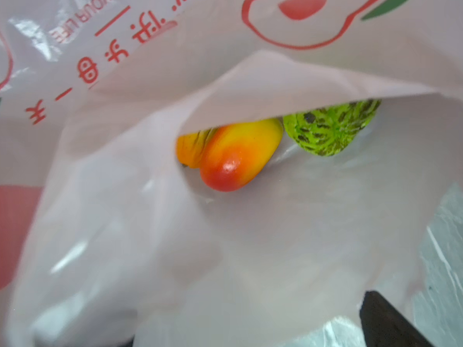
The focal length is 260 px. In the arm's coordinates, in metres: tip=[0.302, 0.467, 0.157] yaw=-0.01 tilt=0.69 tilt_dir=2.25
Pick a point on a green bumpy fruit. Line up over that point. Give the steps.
Green bumpy fruit: pixel (323, 129)
Going straight down, the gripper lands at: (330, 232)
Gap right in the image ≈ 0.007 m, after correcting for the viewing angle (in raw pixels, the point is left of the landing spot)
Gap up in the image ≈ 0.072 m
Image right, in the arm's axes = (cos(yaw), sin(yaw)) = (cos(-0.01), sin(-0.01)) = (1.000, -0.010)
Image up, in the arm's axes = (-sin(yaw), cos(yaw)) = (0.010, 1.000)
Move = gap right × image right + gap up × image up = 0.007 × (1.000, -0.010) + 0.072 × (0.010, 1.000) = (0.008, 0.072) m
New position = tip + move = (0.302, 0.467) + (0.008, 0.072) = (0.310, 0.539) m
Distance to move = √(0.008² + 0.072²) = 0.072 m
Lined up before moving (within 0.02 m)? 0.072 ≥ 0.02, so no
